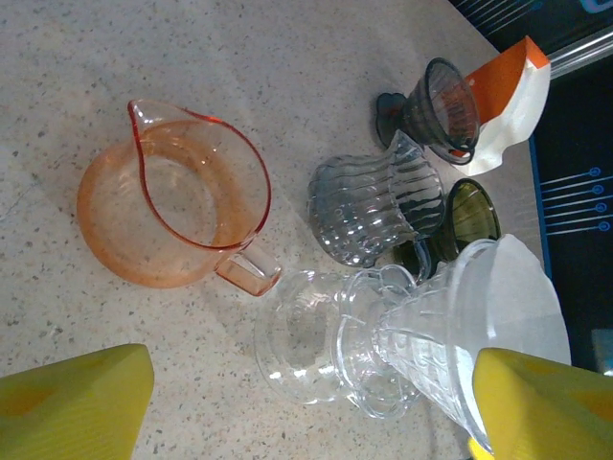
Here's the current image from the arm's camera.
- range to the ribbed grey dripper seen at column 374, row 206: 0.30 metres
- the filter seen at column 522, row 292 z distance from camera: 0.19 metres
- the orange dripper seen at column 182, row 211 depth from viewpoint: 0.27 metres
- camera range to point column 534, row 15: 0.70 metres
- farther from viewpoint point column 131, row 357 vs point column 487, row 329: point column 487, row 329
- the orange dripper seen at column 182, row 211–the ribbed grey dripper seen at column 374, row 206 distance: 0.15 metres
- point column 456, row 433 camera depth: 0.44 metres
